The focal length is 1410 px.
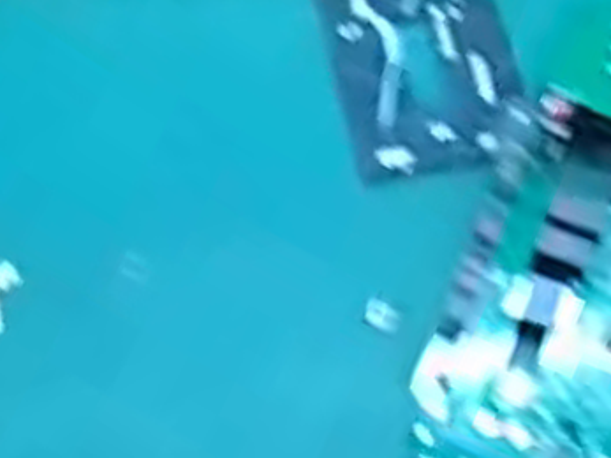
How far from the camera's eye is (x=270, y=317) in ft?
0.992

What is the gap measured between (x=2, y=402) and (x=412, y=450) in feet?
0.281

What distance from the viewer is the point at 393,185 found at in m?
0.316

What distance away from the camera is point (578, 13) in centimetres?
33.3

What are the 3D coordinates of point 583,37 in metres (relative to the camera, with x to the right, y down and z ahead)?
(0.064, -0.044, 0.328)

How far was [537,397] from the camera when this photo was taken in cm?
29.1

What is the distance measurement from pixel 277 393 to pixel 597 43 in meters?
0.111

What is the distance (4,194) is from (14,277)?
0.069 ft

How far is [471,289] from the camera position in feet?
0.971

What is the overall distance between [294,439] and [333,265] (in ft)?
0.132

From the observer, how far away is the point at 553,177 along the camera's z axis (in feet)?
1.011

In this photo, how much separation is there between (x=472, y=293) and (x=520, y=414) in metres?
0.027

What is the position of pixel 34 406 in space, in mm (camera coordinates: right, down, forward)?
(-56, 37, 292)

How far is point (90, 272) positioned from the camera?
30.5 cm

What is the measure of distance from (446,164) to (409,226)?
1.7cm

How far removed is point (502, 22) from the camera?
334mm

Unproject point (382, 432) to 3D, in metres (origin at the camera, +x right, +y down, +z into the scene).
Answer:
(0.016, 0.042, 0.290)

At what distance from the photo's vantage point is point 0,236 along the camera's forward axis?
1.012 feet
